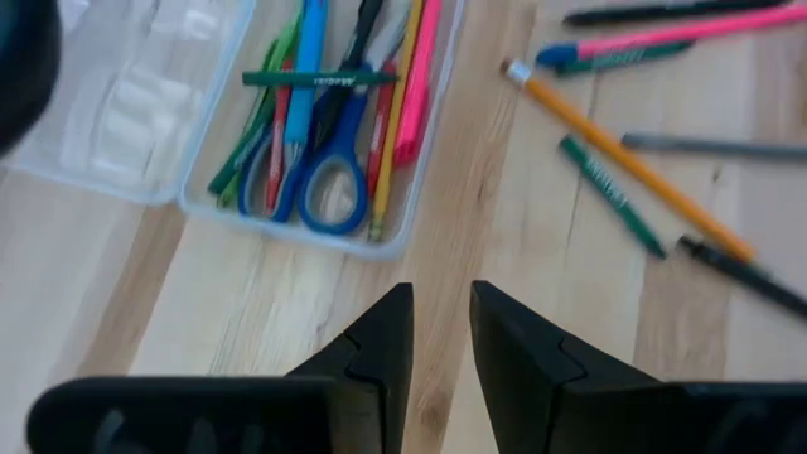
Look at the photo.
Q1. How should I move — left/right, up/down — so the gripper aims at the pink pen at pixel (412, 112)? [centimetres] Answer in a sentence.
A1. It needs 0.7 cm left and 3.9 cm up.

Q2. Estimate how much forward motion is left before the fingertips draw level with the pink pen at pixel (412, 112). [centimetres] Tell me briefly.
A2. Looks like 15.3 cm.

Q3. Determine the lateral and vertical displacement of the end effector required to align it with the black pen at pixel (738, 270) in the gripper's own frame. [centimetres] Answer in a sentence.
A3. The gripper should go 16.9 cm right and 3.9 cm down.

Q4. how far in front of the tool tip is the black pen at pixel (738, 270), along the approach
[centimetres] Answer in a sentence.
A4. That'd be 10.2 cm.

